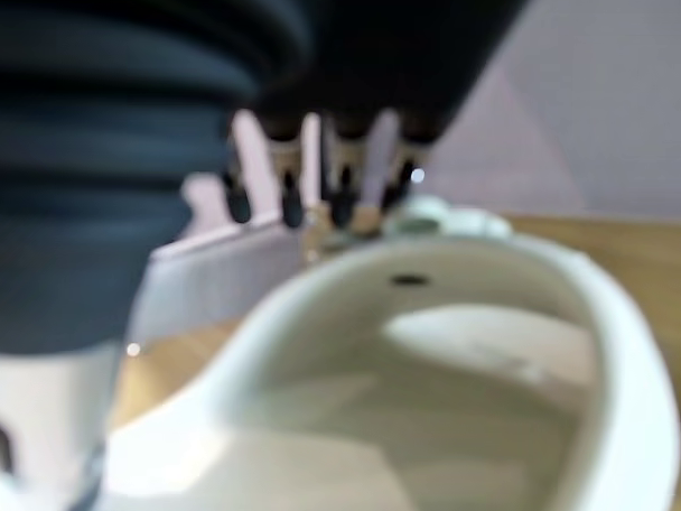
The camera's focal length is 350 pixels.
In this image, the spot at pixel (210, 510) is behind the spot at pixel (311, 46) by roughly 4.0 centimeters.
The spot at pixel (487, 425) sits 11.7 centimeters from the camera.
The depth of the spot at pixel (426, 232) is 13.8 centimeters.
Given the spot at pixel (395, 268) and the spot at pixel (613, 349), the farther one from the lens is the spot at pixel (395, 268).
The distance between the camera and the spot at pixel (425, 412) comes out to 12.5 centimeters.
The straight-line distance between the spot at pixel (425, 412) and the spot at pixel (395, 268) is 5.3 centimeters.
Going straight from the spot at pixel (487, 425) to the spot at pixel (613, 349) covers 5.1 centimeters.
